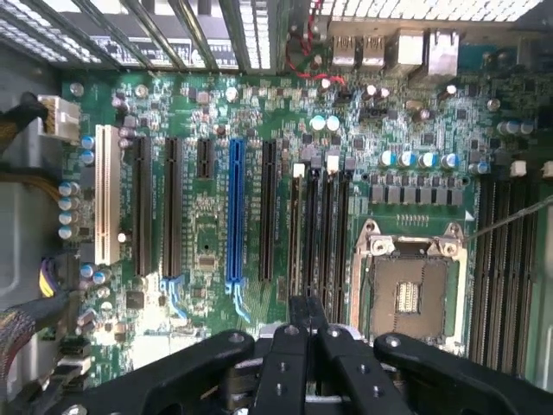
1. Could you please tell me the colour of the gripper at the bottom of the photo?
Black.
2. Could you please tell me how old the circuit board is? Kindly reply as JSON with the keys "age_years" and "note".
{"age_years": null, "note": "The age of the circuit board can't be told from the photo."}
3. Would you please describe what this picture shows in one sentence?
A black robotic gripper reaches over a computer motherboard with expansion slots, memory slots and an open processor socket inside a metal case.
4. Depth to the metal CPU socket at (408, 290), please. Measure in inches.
Approximately 8.8 inches.
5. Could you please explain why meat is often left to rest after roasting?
Resting lets the juices settle back into the meat, so it stays moister when it is carved.
